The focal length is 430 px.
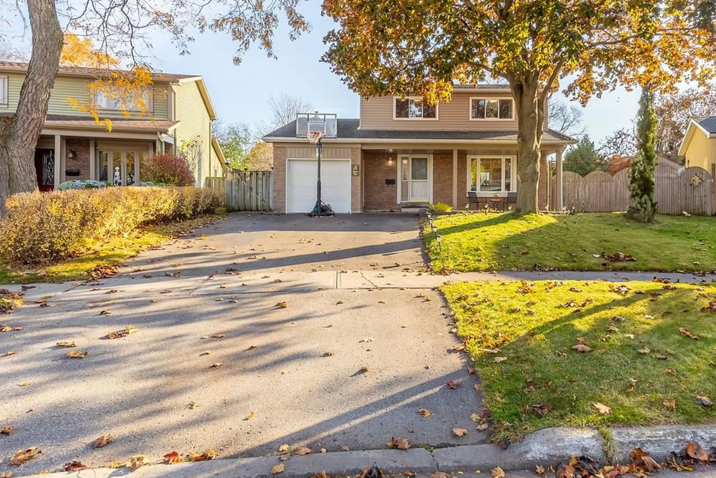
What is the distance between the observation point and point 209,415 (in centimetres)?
362

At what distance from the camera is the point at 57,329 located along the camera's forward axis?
5.46 m

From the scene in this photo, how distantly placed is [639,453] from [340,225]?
12006mm

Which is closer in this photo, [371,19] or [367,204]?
[371,19]

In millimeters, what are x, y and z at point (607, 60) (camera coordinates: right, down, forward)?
(6835, -4886, 10647)

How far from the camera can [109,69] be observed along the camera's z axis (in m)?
17.9

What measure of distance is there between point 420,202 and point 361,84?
9.00 metres

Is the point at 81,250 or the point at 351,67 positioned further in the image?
the point at 351,67

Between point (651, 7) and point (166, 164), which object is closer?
point (651, 7)

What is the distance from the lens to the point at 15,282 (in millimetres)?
7573

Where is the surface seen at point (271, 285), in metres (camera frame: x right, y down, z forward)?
(-1.30, 0.68, 7.22)

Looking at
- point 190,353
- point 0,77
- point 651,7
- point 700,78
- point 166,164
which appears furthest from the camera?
point 0,77

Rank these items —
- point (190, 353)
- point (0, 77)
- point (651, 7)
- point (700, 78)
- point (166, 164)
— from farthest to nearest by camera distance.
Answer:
1. point (0, 77)
2. point (166, 164)
3. point (700, 78)
4. point (651, 7)
5. point (190, 353)

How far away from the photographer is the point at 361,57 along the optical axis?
10.4 m

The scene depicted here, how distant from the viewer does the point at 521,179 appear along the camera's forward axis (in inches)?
494

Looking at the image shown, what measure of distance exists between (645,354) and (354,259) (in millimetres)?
5932

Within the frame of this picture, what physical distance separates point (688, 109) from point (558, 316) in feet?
107

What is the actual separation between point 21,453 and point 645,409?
437 centimetres

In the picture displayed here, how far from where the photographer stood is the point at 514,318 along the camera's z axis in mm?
5052

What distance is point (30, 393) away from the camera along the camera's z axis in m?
4.08

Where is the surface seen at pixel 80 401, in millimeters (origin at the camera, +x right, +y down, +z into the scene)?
(-2194, 1279, 3929)

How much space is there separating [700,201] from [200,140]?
24.2 metres

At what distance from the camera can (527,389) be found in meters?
3.57
